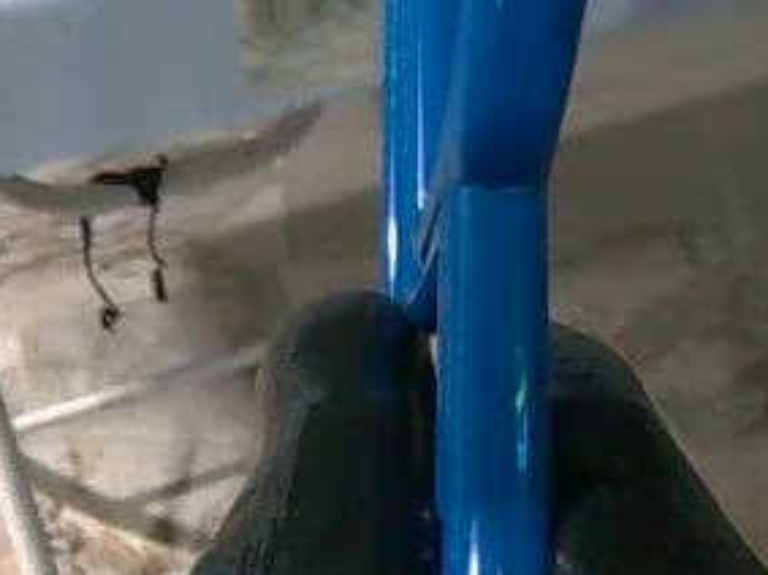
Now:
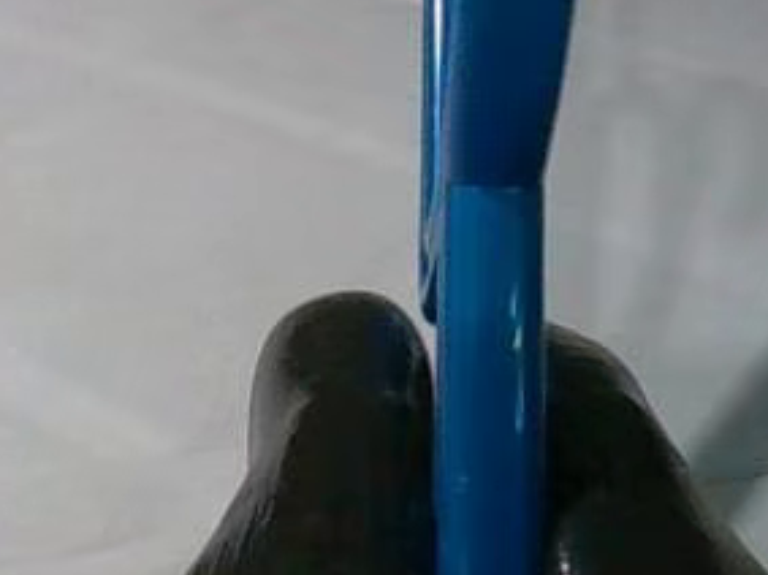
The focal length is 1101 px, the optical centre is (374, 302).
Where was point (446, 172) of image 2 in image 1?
on the gripper
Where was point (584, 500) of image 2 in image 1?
on the gripper
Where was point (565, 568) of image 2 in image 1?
on the gripper
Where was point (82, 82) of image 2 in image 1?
out of view
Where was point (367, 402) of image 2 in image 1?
on the gripper
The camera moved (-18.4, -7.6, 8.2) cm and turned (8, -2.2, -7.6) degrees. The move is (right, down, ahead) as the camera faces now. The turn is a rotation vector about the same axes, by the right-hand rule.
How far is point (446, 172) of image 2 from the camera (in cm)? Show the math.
Match in image 1: it moves with the camera, so can't triangulate
Estimated depth ≈ 6.8 cm
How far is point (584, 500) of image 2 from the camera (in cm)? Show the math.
Match in image 1: it moves with the camera, so can't triangulate
Estimated depth ≈ 6.7 cm
